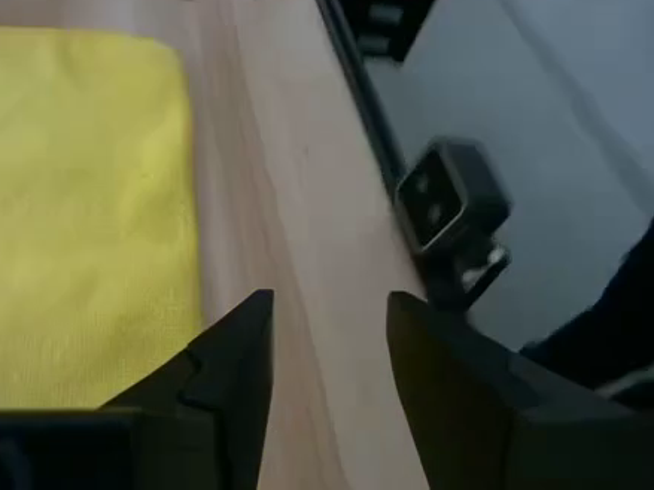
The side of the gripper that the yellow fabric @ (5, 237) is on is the left.
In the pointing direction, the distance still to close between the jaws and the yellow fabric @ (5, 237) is 9.6 centimeters.
